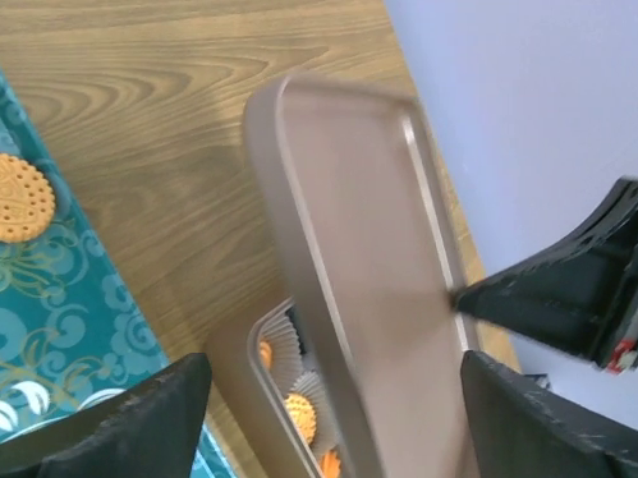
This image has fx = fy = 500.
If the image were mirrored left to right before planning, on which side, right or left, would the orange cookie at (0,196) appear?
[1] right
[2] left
[1] right
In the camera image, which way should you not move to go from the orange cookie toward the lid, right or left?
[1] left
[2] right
[1] left
